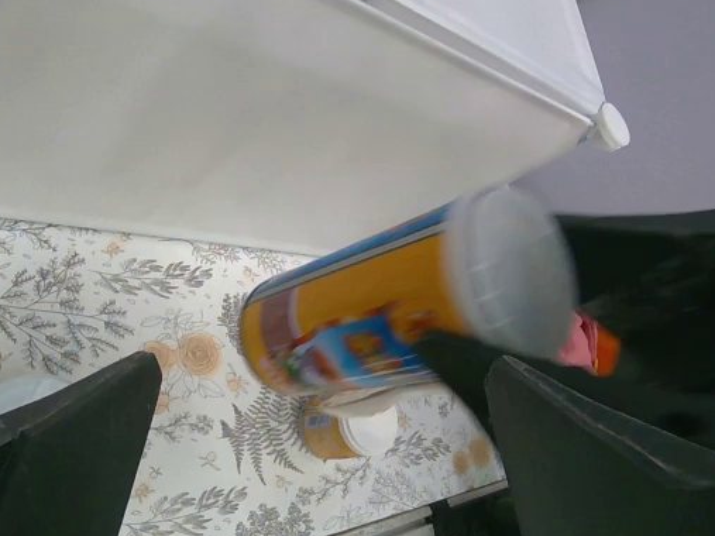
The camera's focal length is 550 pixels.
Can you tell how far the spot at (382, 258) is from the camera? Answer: roughly 19.6 cm
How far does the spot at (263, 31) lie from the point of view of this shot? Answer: roughly 27.4 cm
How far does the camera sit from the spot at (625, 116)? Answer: roughly 88.6 cm
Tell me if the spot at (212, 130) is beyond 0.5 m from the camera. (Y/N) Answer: N
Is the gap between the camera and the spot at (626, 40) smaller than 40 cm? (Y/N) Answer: N
